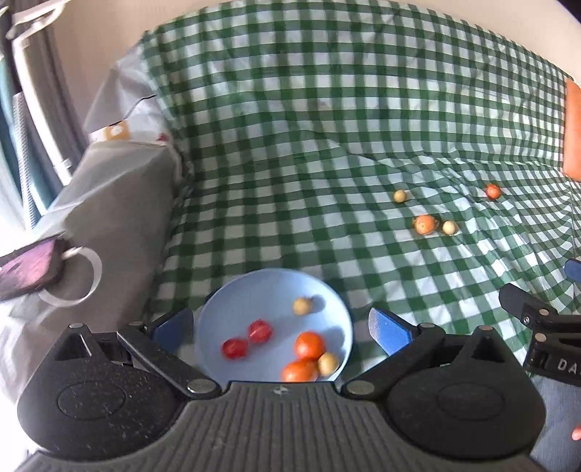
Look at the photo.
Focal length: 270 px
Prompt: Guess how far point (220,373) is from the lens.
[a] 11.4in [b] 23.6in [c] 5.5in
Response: a

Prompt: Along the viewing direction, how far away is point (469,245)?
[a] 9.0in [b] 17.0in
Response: b

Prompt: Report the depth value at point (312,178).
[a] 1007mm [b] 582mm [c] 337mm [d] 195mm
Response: b

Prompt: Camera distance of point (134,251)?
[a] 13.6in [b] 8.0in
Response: a

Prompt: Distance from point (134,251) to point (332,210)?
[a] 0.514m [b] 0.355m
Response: b

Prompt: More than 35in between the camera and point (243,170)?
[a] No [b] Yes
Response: a

